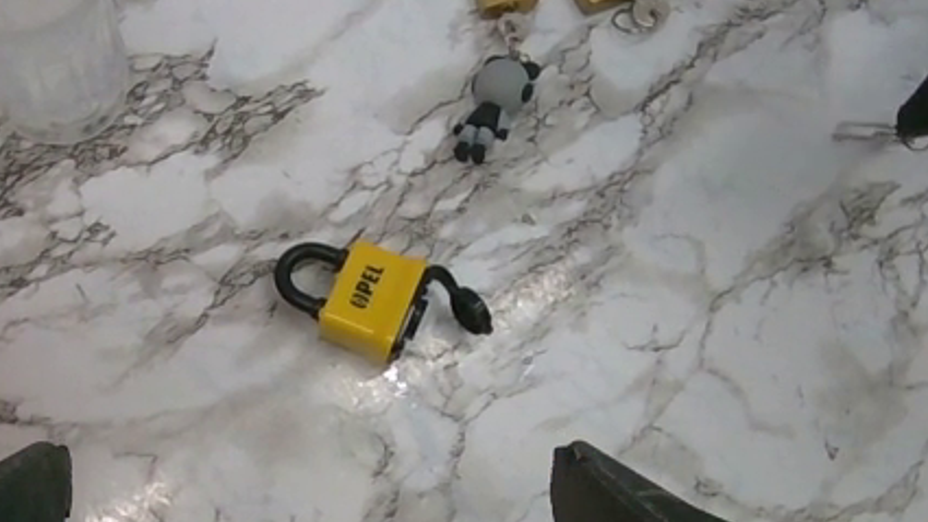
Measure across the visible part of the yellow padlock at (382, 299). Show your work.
Physical size ~ 4.7 cm
Endpoints: (364, 355), (397, 254)
Apparent size = sqrt((397 - 364)**2 + (355 - 254)**2) = 106 px
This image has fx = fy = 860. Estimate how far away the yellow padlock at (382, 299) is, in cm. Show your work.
Distance = focal length * physical size / apparent size = 860 * 4.7 / 106 = 38.1 cm
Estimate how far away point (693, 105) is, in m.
0.44
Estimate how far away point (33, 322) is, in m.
0.37
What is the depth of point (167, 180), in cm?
39.7
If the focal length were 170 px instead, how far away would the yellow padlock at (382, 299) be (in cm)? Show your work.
Distance = focal length * physical size / apparent size = 170 * 4.7 / 106 = 7.5 cm
